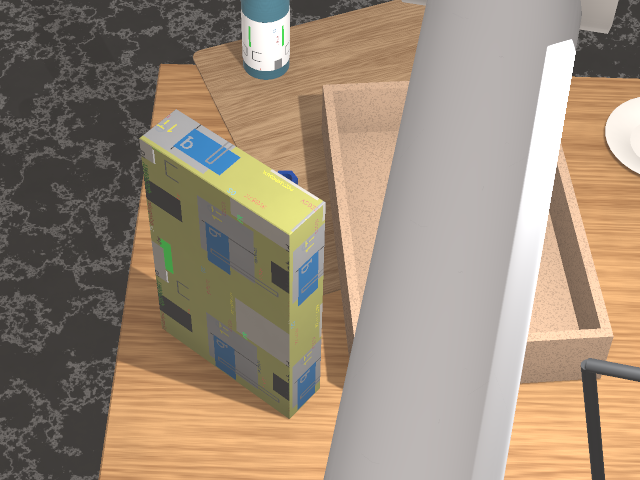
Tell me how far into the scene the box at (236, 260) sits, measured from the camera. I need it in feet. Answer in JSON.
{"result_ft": 4.2}
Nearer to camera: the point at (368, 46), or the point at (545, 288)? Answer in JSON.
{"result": "point at (545, 288)"}
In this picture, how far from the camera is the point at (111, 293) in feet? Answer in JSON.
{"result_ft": 8.0}
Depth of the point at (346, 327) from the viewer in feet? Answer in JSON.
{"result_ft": 4.8}
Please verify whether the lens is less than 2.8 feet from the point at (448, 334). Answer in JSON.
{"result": true}
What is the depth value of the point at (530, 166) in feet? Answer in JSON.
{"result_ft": 2.0}
